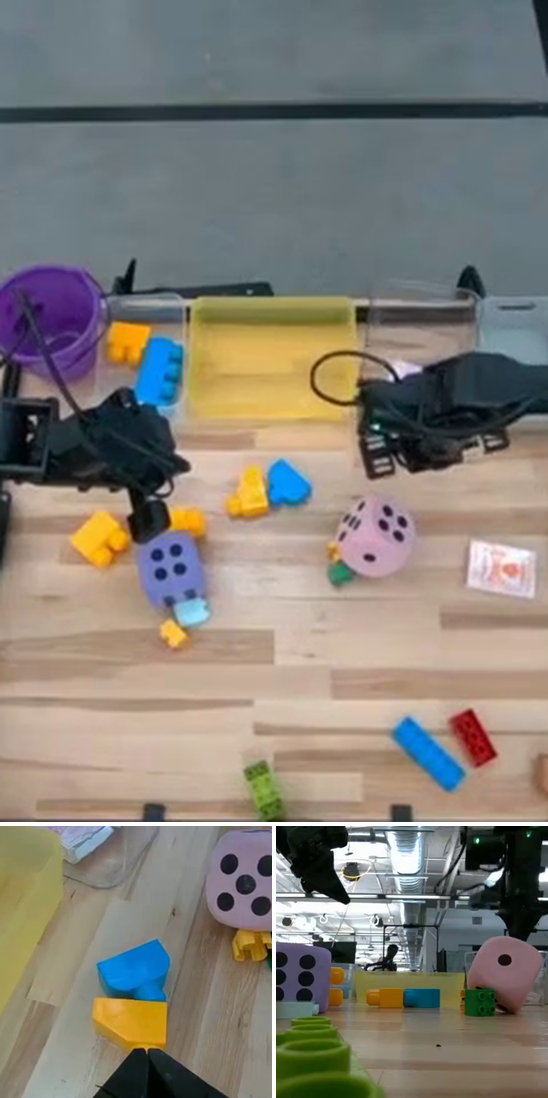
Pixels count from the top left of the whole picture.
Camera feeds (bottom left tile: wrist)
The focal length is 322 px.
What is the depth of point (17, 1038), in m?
0.296
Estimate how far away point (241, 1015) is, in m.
0.303
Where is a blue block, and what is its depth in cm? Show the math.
Pixel: (135, 969)
Edge pixels: (97, 966), (168, 971)
Apparent span = sqrt((168 - 97)^2 + (971 - 966)^2) = 71 px
Real span ≈ 6.4 cm
Depth = focal length * real span / apparent span = 322 * 6.4 / 71 = 29.0 cm
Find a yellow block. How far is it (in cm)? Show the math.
Pixel: (131, 1022)
Edge pixels: (94, 1023), (166, 1026)
Apparent span = sqrt((166 - 94)^2 + (1026 - 1023)^2) = 72 px
Real span ≈ 6.1 cm
Depth = focal length * real span / apparent span = 322 * 6.1 / 72 = 27.3 cm
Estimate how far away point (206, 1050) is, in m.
0.288
